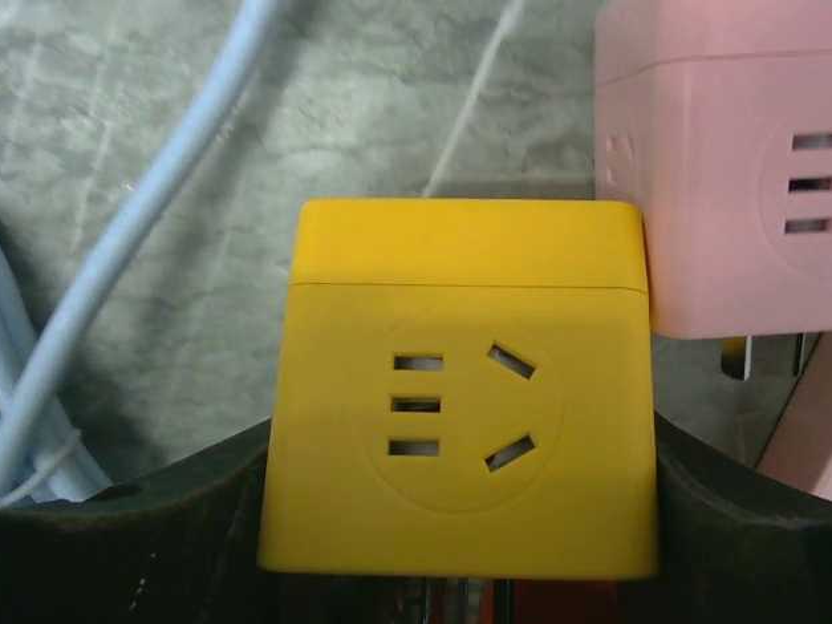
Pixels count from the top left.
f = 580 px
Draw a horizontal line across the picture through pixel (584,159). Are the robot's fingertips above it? No.
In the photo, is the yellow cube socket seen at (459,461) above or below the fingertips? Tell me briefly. In the photo, the yellow cube socket seen at (459,461) is below the fingertips.
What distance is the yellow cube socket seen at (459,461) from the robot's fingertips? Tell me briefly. Something like 61 mm.
